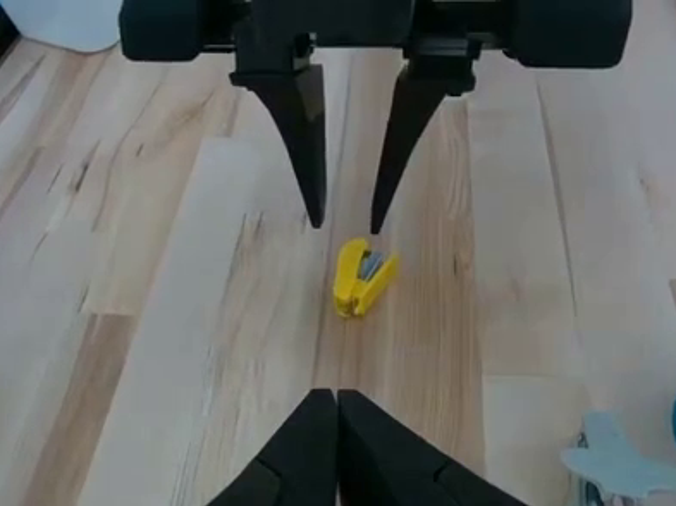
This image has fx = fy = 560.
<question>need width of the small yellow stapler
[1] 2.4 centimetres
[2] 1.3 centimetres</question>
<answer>1</answer>
